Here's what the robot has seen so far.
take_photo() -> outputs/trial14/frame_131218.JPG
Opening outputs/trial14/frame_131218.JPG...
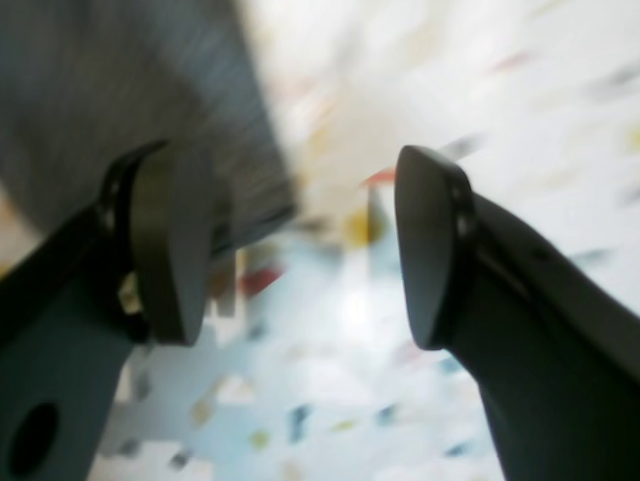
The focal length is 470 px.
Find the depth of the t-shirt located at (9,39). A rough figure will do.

Approximately 14 cm.

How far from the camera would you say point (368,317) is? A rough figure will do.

Approximately 17 cm.

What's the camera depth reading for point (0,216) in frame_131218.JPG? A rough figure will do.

Approximately 15 cm.

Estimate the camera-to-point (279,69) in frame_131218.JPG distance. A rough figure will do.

Approximately 15 cm.

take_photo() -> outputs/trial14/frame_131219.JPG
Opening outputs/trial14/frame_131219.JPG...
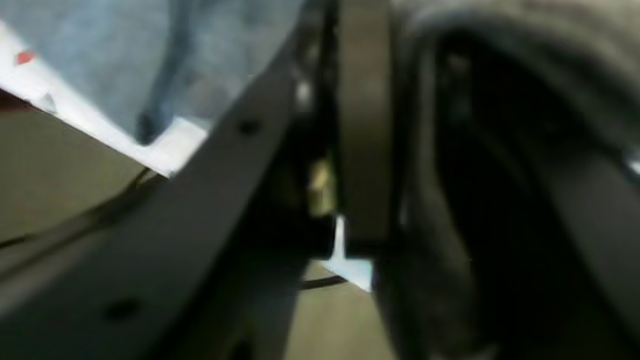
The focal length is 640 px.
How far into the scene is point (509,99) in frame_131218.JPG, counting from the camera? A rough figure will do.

Approximately 16 cm.

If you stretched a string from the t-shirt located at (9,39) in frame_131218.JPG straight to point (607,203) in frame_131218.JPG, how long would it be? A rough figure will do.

Approximately 21 cm.

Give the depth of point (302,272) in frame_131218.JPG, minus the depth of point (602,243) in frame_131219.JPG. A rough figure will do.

10 cm.

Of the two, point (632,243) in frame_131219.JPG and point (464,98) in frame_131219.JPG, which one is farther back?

Point (464,98) in frame_131219.JPG.

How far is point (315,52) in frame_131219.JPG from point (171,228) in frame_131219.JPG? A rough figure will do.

Approximately 4 cm.

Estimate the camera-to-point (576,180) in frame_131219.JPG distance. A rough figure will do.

Approximately 7 cm.

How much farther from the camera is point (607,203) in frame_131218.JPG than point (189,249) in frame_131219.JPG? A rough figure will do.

10 cm.

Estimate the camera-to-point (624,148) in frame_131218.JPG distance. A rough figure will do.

Approximately 16 cm.

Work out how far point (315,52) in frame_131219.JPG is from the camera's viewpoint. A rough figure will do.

Approximately 10 cm.

